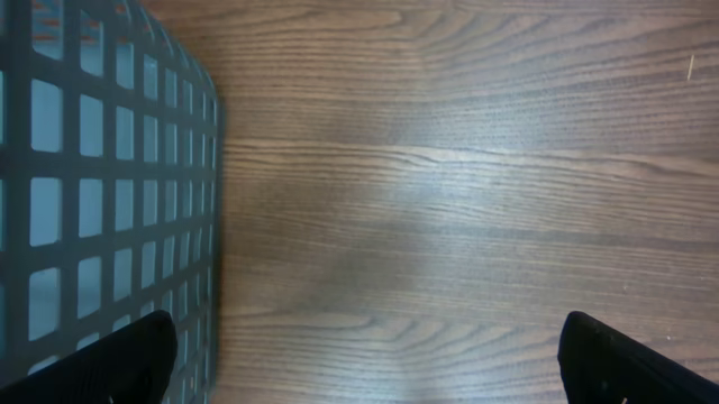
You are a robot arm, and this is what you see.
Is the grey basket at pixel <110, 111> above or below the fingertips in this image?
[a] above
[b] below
[a] above
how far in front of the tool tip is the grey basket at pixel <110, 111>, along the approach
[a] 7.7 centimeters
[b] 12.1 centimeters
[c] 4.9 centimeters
[b] 12.1 centimeters
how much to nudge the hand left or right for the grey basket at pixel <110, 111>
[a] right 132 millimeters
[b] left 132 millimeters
[b] left 132 millimeters
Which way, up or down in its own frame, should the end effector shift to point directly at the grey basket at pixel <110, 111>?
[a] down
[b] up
[b] up
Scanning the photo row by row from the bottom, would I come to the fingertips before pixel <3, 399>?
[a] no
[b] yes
[a] no
